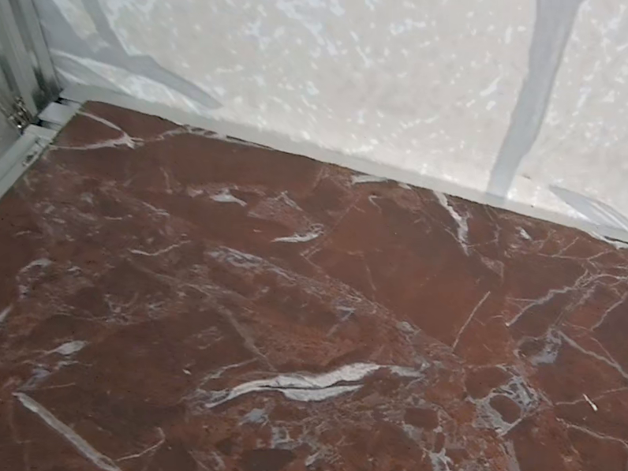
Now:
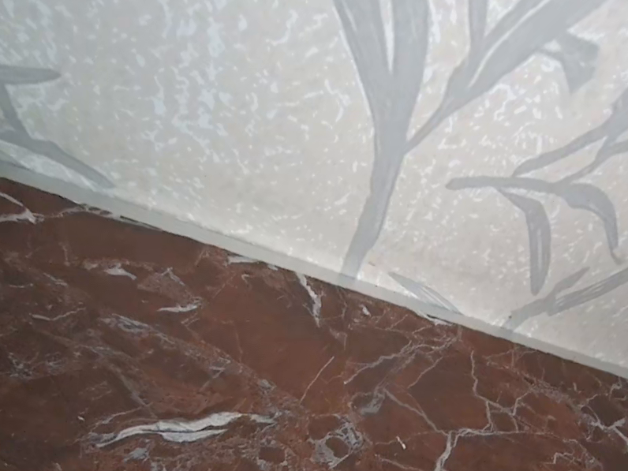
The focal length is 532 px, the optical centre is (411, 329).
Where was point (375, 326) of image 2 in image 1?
[539, 252]
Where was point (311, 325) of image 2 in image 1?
[457, 253]
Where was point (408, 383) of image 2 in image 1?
[590, 323]
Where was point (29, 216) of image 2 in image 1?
[127, 141]
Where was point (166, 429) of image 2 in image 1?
[288, 385]
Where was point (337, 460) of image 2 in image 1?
[507, 425]
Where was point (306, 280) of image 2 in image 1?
[447, 199]
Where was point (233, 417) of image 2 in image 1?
[369, 370]
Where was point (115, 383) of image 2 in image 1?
[226, 328]
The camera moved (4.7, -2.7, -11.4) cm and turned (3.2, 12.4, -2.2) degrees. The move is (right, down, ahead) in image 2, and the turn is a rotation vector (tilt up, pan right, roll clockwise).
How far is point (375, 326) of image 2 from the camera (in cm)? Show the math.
In image 1: (539, 252)
Lens distortion: small
Corrected for the turn = (539, 252) rotated by (-3.2, -12.4, 2.2) degrees = (423, 287)
Disparity in x = 423 - 375 = 48 px
Pixels from centre = 423 - 411 = 12 px
Depth = (focal length × move right - pixels from centre × move ahead) / disparity = (532 × 4.7 - 12 × (-11.4)) / 48 = (2500.4 - (-136.8)) / 48 = 2637.2 / 48 = 54.9 cm
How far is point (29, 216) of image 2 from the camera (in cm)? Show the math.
In image 1: (127, 141)
Lens distortion: small, but non-square pixels can throw off triangulation
Estimated depth ≈ 45.7 cm
